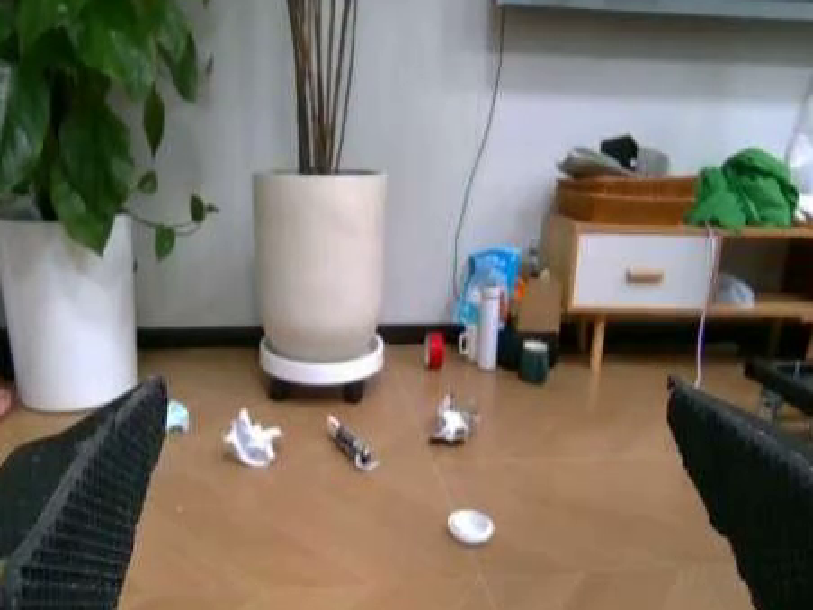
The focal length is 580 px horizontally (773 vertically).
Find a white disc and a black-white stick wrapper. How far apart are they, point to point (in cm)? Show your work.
White disc: at (470, 528), depth ≈ 119.2 cm
Black-white stick wrapper: at (351, 443), depth ≈ 145.3 cm
Offset across the image ≈ 27.0 cm
Depth offset = 145.3 - 119.2 = 26.1 cm
Total distance = √(offset across the image² + depth offset²) = √(27.0² + 26.1²) = 37.6 cm
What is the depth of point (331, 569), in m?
1.101
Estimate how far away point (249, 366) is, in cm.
201.2
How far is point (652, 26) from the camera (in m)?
2.090
